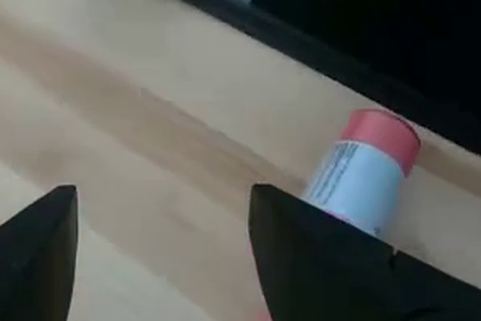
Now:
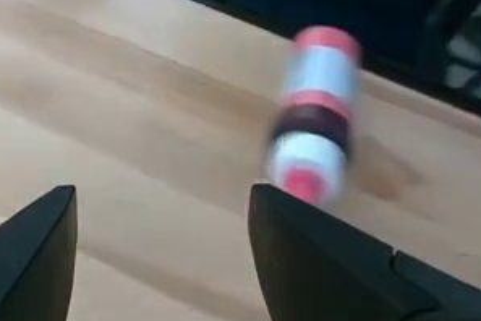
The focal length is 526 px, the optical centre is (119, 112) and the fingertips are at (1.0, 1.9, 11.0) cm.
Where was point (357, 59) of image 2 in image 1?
[405, 160]
